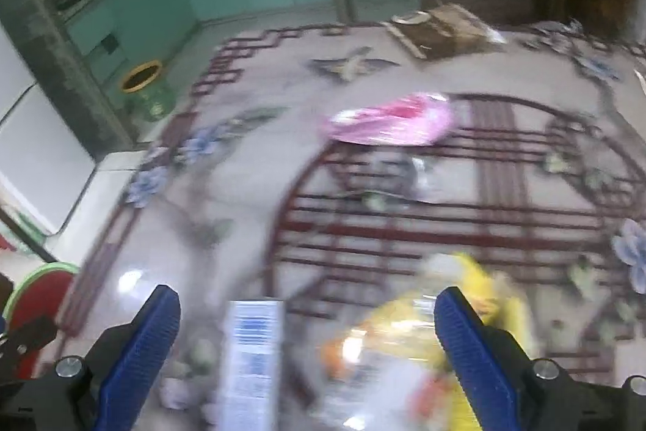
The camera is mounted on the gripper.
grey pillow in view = NO
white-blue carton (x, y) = (248, 394)
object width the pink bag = 1.9 inches
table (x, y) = (196, 247)
